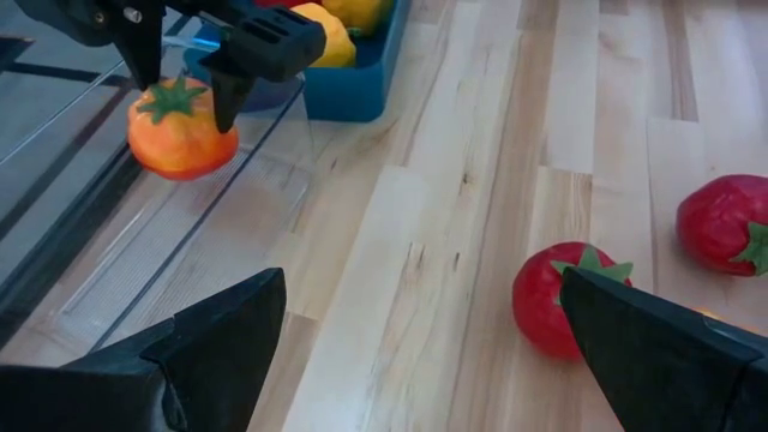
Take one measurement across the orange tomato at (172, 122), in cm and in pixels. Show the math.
True size ~ 7.1 cm
Endpoints: (149, 87), (206, 173)
Size in pixels = sqrt((206 - 149)**2 + (173 - 87)**2) = 103 px
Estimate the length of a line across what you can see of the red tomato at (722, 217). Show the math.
True size ~ 6.0 cm
Endpoints: (722, 177), (722, 271)
Size in pixels = 271 - 177 = 94 px
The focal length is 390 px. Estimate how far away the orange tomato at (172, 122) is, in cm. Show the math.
Distance = focal length * true size / size in pixels = 390 * 7.1 / 103 = 26.9 cm
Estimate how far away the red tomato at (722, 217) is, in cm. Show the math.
Distance = focal length * true size / size in pixels = 390 * 6.0 / 94 = 24.9 cm
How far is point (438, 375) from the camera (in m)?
0.252
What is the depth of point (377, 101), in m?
0.356
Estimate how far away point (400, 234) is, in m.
0.309
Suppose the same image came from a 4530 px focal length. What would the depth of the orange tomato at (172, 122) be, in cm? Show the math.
Distance = focal length * true size / size in pixels = 4530 * 7.1 / 103 = 312.3 cm
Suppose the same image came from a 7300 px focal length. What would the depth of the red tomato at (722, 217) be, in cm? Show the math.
Distance = focal length * true size / size in pixels = 7300 * 6.0 / 94 = 466.0 cm
